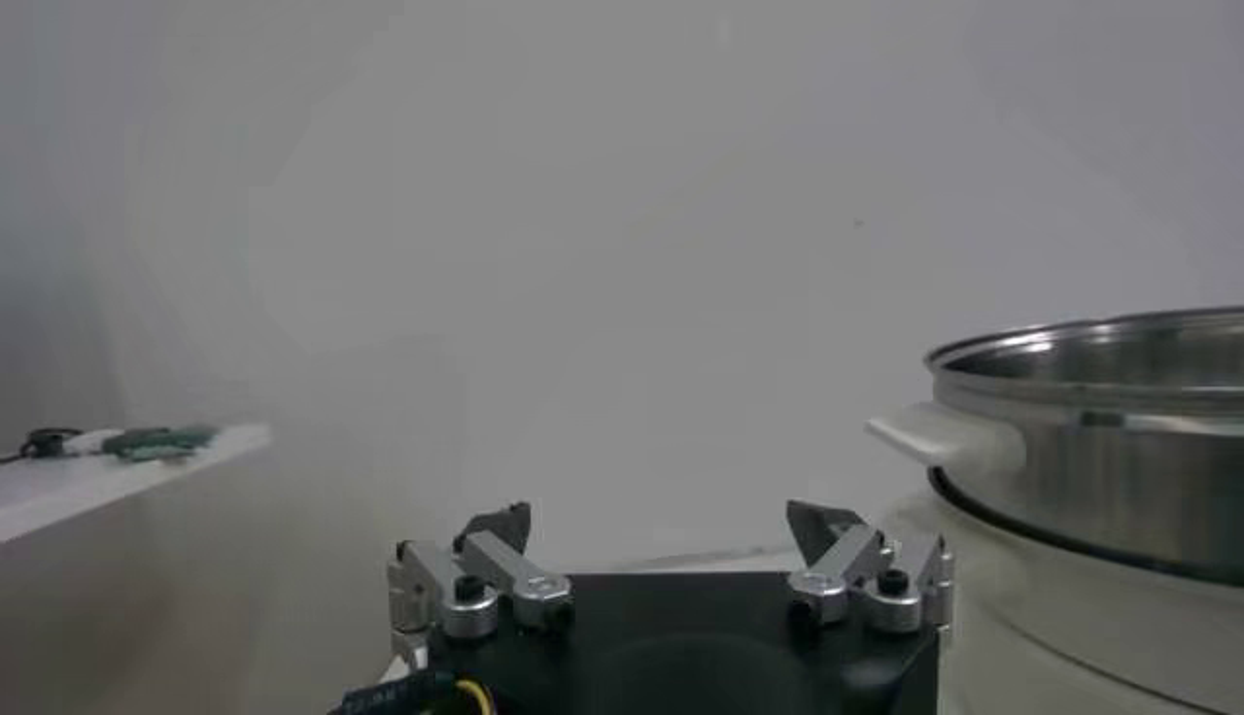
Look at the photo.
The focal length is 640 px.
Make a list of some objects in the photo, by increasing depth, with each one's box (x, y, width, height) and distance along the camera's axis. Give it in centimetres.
1. stainless steel pot: [869, 307, 375, 278]; 24.3 cm
2. white electric cooker: [869, 307, 375, 408]; 25.7 cm
3. green object: [101, 426, 117, 36]; 47.4 cm
4. black cable: [19, 427, 63, 32]; 55.6 cm

